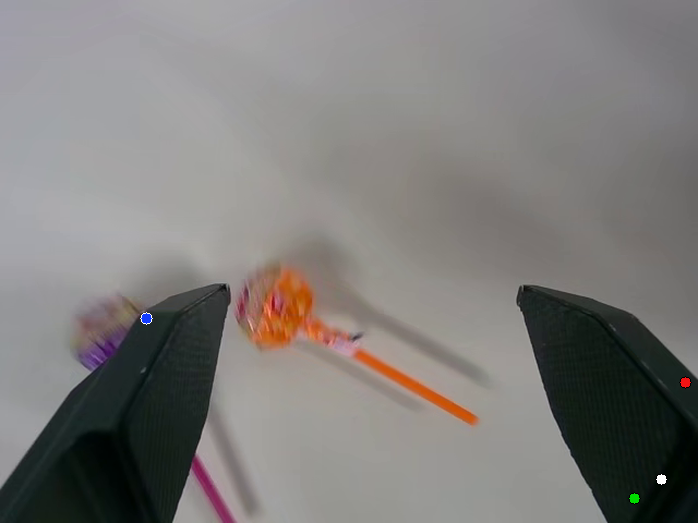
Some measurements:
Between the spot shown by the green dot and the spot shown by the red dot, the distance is 1.9 cm.
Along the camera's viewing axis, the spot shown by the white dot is 6.0 cm out.
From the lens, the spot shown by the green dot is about 6.4 cm away.
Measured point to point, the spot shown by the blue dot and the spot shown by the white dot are 8.3 cm apart.
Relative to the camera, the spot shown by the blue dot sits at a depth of 7.4 cm.
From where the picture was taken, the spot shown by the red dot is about 6.2 cm away.
